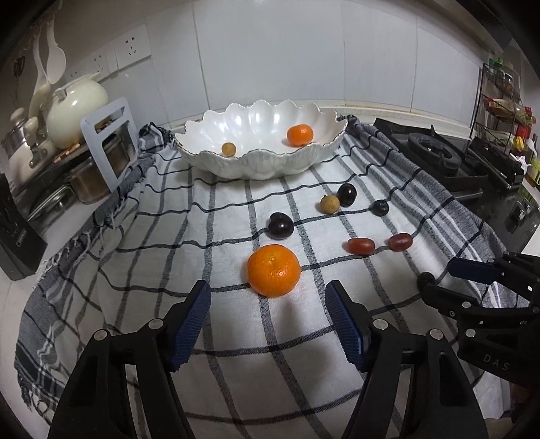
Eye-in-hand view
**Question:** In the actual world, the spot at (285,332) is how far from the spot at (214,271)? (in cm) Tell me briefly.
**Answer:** The estimated distance from the spot at (214,271) to the spot at (285,332) is 9.1 centimeters.

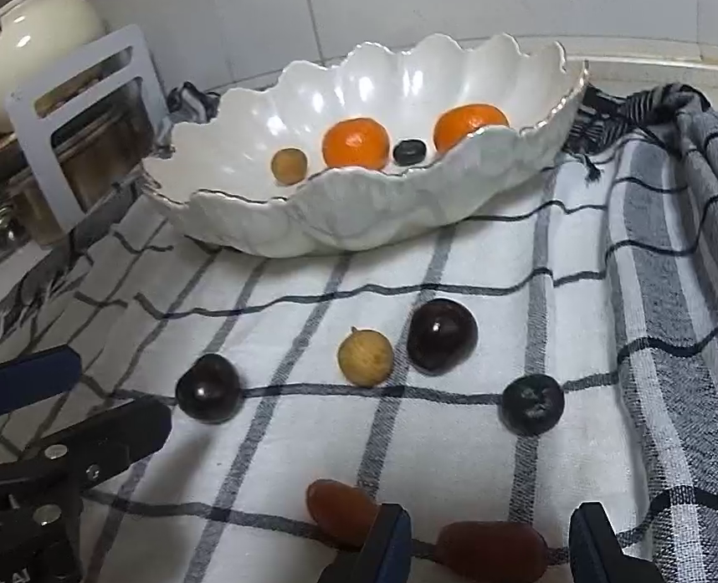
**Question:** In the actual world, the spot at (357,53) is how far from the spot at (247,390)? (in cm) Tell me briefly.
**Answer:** The estimated distance from the spot at (247,390) to the spot at (357,53) is 32.6 centimeters.

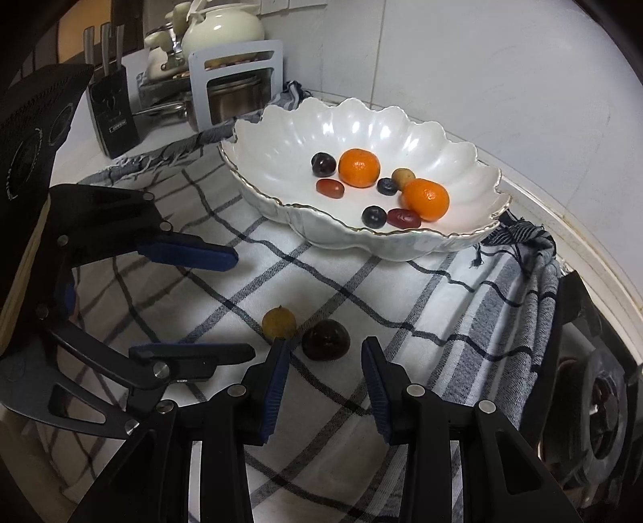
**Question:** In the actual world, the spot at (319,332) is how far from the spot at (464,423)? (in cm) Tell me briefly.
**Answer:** The estimated distance from the spot at (464,423) to the spot at (319,332) is 9.5 centimeters.

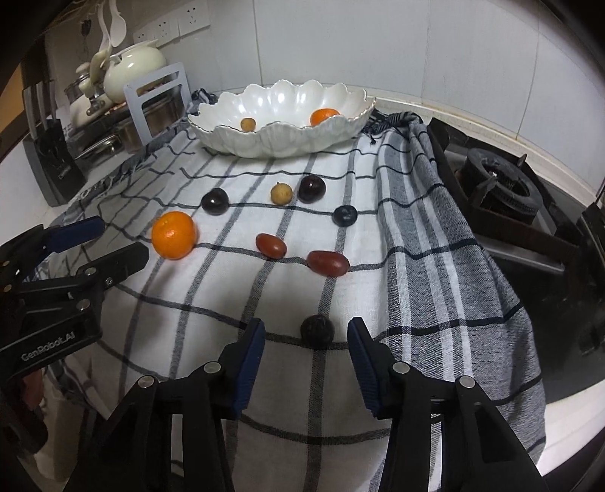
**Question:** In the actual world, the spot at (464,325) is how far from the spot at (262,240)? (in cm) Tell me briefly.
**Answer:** The estimated distance from the spot at (262,240) to the spot at (464,325) is 17.1 centimeters.

